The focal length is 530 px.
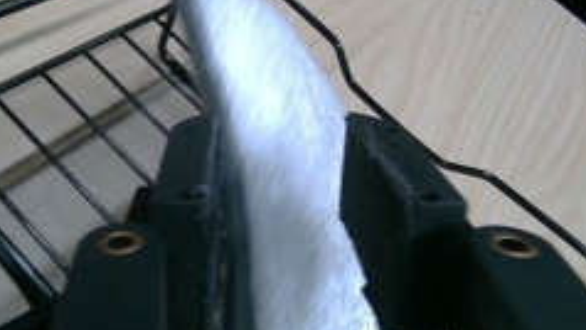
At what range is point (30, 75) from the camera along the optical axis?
0.158 meters

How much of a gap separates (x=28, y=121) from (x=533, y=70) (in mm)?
328

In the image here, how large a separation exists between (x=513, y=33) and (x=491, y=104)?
96mm

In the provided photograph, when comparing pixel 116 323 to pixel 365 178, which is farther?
pixel 365 178

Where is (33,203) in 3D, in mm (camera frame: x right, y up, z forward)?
(-89, -13, 174)

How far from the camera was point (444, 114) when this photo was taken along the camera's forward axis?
0.307 meters

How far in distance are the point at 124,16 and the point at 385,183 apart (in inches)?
7.62

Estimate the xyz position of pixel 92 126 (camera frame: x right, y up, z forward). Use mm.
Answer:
(-77, 14, 196)

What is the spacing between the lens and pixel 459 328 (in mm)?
78

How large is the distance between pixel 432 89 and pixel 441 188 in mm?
245

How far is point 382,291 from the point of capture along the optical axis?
85 millimetres

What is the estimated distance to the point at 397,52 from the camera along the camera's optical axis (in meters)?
0.320

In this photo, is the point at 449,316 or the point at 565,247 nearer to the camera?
the point at 449,316

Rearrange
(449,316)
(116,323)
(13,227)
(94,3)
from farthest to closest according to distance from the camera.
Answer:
(94,3), (13,227), (449,316), (116,323)

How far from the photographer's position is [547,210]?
0.302m

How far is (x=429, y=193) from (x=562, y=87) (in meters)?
0.351

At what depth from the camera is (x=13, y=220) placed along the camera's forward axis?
16.7 cm

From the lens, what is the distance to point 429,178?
0.083 metres

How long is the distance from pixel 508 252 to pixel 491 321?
0.010 meters

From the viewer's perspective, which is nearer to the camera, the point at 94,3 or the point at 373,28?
the point at 94,3

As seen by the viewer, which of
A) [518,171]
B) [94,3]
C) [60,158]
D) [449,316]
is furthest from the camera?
[518,171]

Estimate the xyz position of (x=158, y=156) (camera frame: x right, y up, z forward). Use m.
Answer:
(-0.053, 0.003, 0.207)

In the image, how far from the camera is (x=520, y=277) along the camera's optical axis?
6.7cm
